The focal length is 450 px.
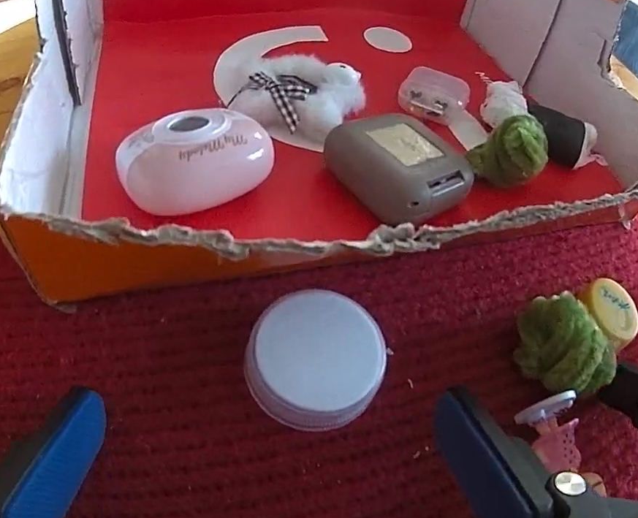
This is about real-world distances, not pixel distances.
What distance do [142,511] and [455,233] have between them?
10.7 cm

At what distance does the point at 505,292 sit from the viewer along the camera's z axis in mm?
158

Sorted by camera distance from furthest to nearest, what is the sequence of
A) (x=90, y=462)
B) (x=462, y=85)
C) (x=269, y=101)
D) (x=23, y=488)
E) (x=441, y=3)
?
(x=441, y=3), (x=462, y=85), (x=269, y=101), (x=90, y=462), (x=23, y=488)

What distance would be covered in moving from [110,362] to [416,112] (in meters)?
0.177

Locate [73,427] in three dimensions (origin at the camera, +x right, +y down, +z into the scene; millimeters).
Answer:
(-55, 38, 85)

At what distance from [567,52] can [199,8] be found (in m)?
0.231

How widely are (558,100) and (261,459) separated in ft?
0.855

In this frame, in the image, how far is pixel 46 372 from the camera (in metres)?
0.111

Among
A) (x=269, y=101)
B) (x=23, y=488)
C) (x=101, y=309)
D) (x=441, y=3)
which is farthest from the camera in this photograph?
(x=441, y=3)

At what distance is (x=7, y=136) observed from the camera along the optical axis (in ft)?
0.321

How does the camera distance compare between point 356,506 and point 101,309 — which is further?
point 101,309

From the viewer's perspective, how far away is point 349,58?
9.67 inches

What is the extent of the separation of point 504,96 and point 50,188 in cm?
20.8

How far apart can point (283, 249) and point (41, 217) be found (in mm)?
57

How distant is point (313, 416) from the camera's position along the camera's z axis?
0.364ft

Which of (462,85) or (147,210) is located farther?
(462,85)

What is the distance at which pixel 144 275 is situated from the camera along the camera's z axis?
112mm

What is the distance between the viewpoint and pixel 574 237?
0.611 feet

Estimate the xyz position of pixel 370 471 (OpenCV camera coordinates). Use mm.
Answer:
(15, 58, 112)

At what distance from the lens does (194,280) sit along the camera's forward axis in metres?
0.122

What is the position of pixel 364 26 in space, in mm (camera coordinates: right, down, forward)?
(34, -157, 274)

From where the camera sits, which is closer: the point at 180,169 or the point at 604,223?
the point at 180,169

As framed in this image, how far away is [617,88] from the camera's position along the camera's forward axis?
0.196 meters
